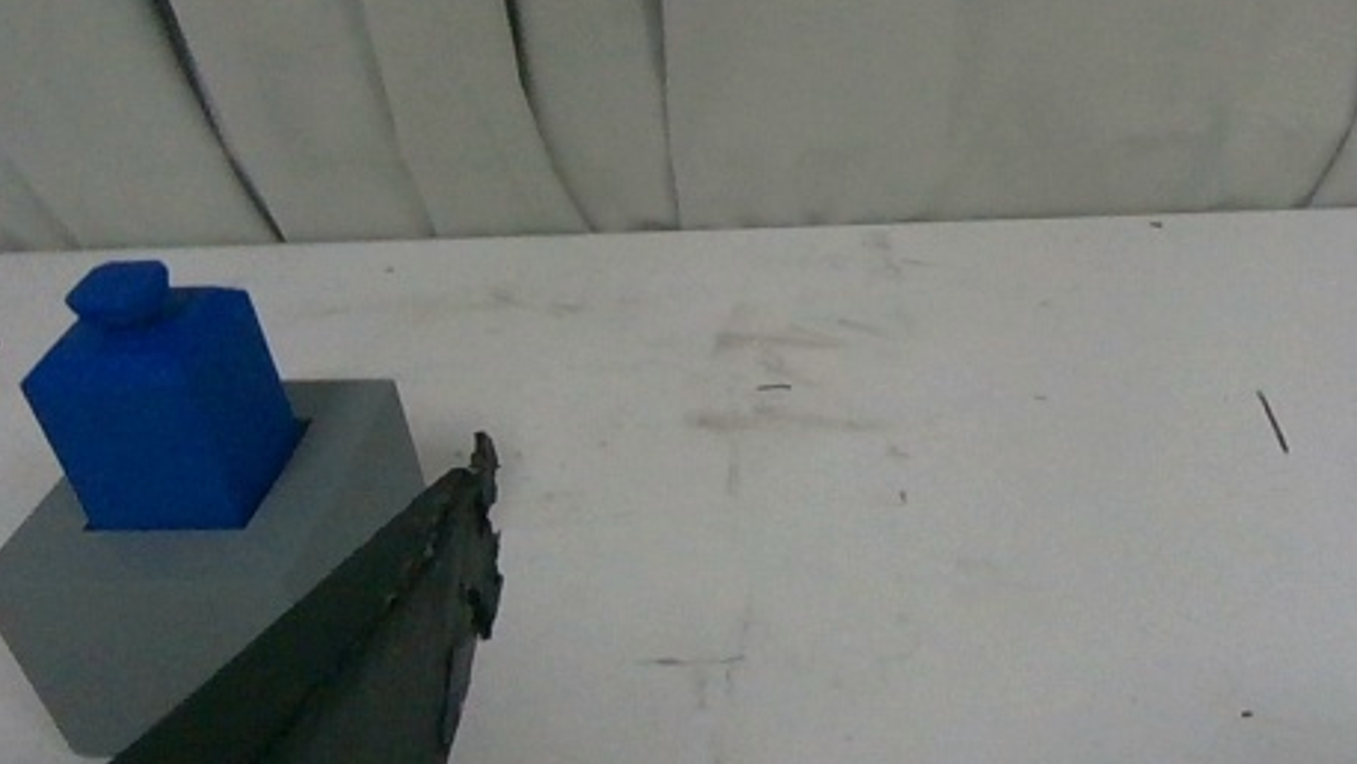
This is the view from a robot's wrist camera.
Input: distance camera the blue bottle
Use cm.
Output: 32.1
